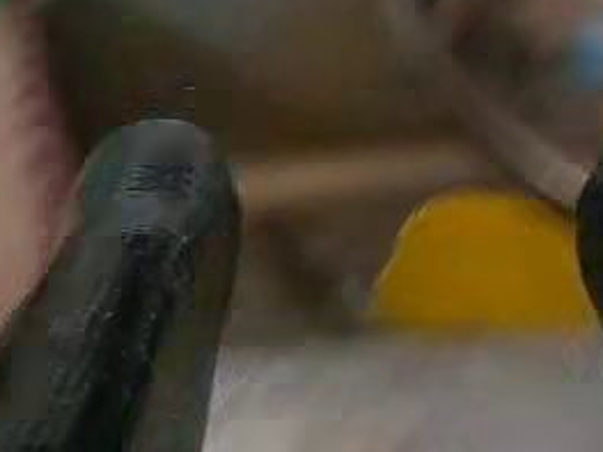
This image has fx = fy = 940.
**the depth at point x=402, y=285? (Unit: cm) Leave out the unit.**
40.6

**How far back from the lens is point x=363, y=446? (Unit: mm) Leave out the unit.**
158

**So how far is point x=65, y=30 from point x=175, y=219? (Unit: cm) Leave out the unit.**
35.3

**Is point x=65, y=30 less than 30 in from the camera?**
Yes.

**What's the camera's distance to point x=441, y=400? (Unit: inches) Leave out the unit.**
6.6

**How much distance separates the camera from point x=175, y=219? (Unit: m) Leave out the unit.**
0.081

